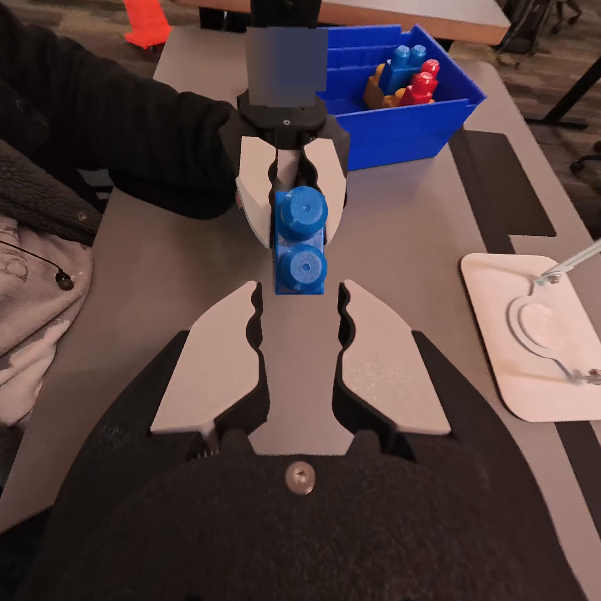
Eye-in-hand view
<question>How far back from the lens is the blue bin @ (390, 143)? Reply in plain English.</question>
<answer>The depth of the blue bin @ (390, 143) is 391 mm.</answer>
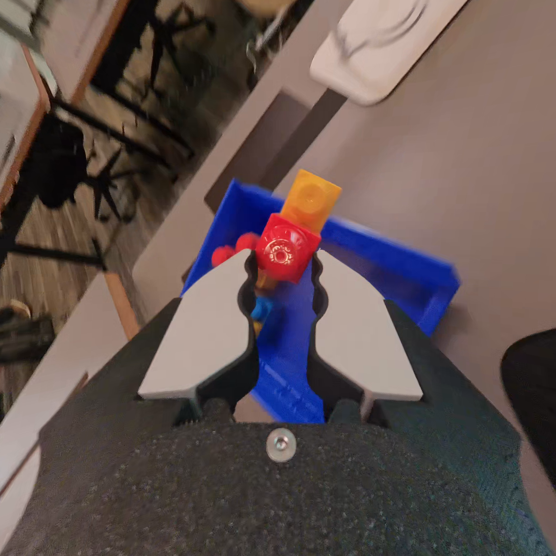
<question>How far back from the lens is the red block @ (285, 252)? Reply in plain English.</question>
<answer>The depth of the red block @ (285, 252) is 124 mm.</answer>
